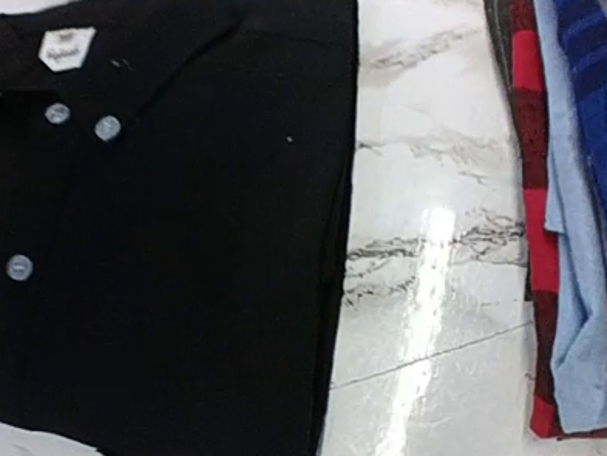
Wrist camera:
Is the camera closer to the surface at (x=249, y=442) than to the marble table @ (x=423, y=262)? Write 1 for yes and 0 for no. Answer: 1
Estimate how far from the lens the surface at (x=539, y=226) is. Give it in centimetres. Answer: 17.4 cm
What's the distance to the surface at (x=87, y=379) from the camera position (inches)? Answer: 7.7 in
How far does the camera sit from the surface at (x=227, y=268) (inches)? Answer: 7.9 in
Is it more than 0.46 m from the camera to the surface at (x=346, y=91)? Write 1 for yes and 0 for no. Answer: 0
